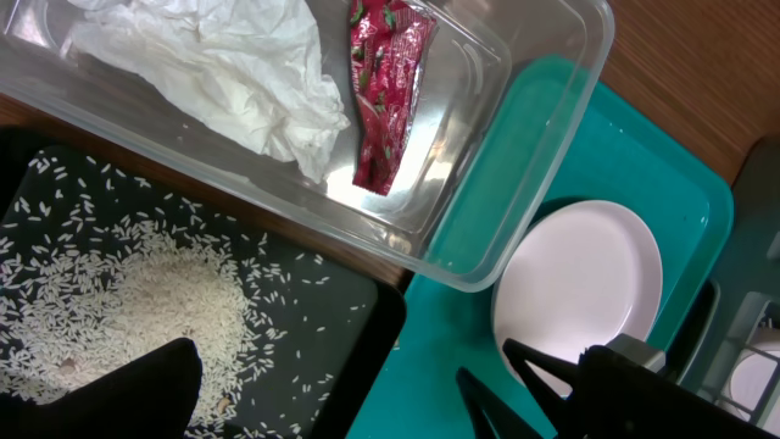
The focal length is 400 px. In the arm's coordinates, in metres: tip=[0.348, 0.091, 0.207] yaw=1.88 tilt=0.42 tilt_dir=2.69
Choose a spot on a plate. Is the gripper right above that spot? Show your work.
Plate: pixel (578, 287)
Spot straight below the gripper: (306, 225)
Gap right in the picture ≈ 0.256 m
Gap up in the picture ≈ -0.071 m
Picture right, in the arm's axes = (cos(yaw), sin(yaw)) = (cos(1.88), sin(1.88)) = (-0.304, 0.953)
Picture up, in the arm's axes = (-sin(yaw), cos(yaw)) = (-0.953, -0.304)
Move = gap right · picture right + gap up · picture up = 0.256 · (-0.304, 0.953) + (-0.071) · (-0.953, -0.304) = (-0.010, 0.266) m
Target = tip + move = (0.348, 0.091) + (-0.010, 0.266) = (0.338, 0.357) m
Length of the move = √((-0.010)² + 0.266²) = 0.266 m
Lined up (within 0.02 m)? 0.266 ≥ 0.02, so no
